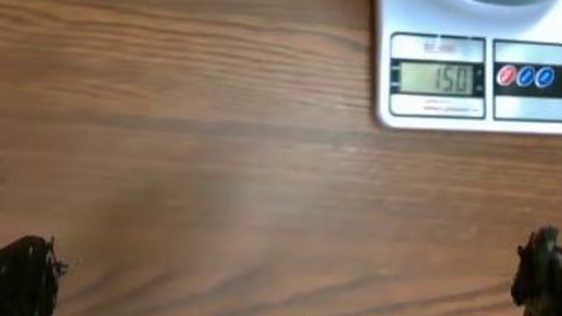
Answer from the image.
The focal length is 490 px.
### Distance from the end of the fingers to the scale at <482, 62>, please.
~275 millimeters

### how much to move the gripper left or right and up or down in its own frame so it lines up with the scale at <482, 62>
right 127 millimeters; down 55 millimeters

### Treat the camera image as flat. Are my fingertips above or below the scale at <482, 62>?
below

